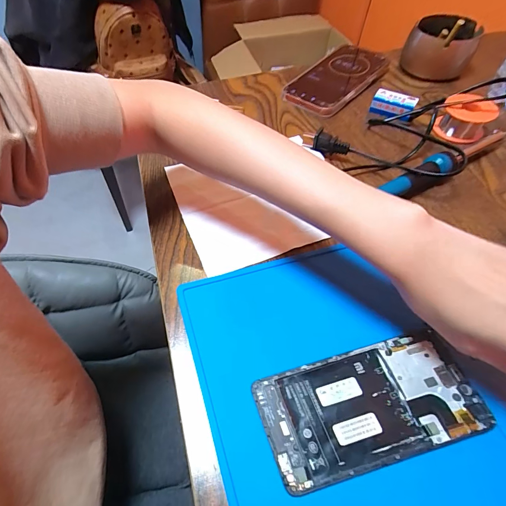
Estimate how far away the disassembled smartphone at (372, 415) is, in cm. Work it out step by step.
Edges: (268, 441), (463, 375)
Physical span across the line of sight ~ 14.4 cm
Span in pixels = sqrt((463 - 268)**2 + (441 - 375)**2) = 206 px
Focal length ~ 330 px
Distance = focal length * physical span / span in pixels = 330 * 14.4 / 206 = 23.1 cm
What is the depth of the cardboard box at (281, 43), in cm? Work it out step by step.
Edges: (211, 63), (350, 42)
Physical span across the line of sight ~ 41.8 cm
Span in pixels = sqrt((350 - 211)**2 + (63 - 42)**2) = 141 px
Distance = focal length * physical span / span in pixels = 330 * 41.8 / 141 = 97.8 cm
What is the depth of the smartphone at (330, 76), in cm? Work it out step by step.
Edges: (300, 106), (374, 52)
Physical span across the line of sight ~ 12.7 cm
Span in pixels = sqrt((374 - 300)**2 + (106 - 52)**2) = 92 px
Distance = focal length * physical span / span in pixels = 330 * 12.7 / 92 = 45.6 cm
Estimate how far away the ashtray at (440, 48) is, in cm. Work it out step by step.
Edges: (401, 48), (476, 48)
Physical span across the line of sight ~ 10.5 cm
Span in pixels = 476 - 401 = 75 px
Distance = focal length * physical span / span in pixels = 330 * 10.5 / 75 = 46.2 cm
